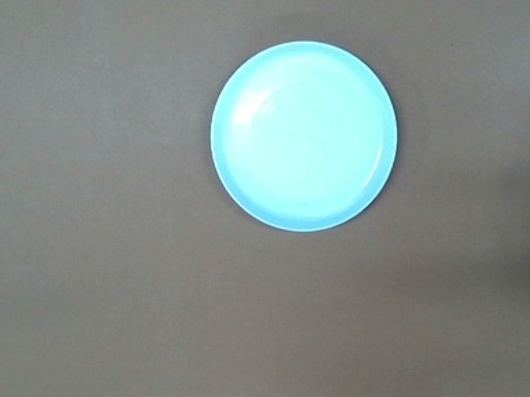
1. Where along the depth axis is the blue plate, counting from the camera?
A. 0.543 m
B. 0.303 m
A
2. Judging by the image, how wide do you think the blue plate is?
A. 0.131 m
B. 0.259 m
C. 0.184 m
C
